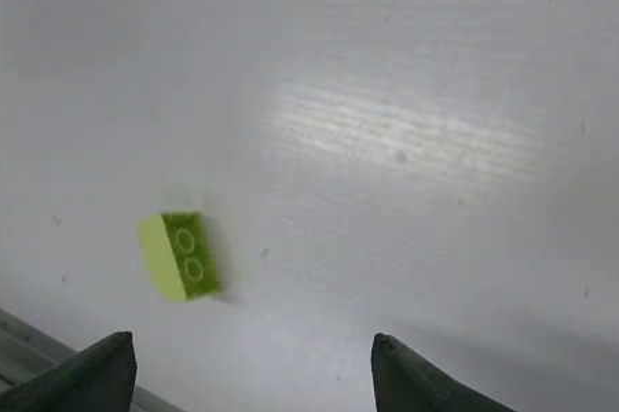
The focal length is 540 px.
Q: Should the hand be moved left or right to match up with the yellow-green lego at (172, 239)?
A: left
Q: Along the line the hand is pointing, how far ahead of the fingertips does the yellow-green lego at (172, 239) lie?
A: about 110 millimetres
